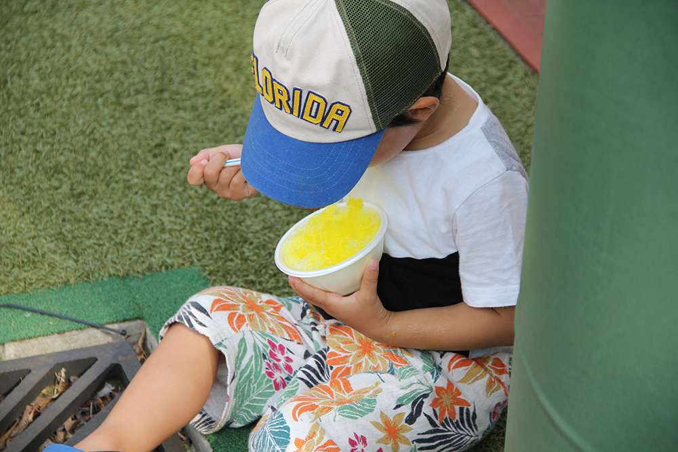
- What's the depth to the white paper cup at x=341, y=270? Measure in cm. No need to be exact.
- Around 98 centimetres.
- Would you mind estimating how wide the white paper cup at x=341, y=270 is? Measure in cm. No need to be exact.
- Around 10 centimetres.
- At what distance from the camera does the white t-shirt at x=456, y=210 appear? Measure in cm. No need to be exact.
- Around 98 centimetres.
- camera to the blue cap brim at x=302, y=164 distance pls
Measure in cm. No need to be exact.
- Around 96 centimetres.
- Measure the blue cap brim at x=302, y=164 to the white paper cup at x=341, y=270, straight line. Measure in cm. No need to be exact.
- Around 11 centimetres.
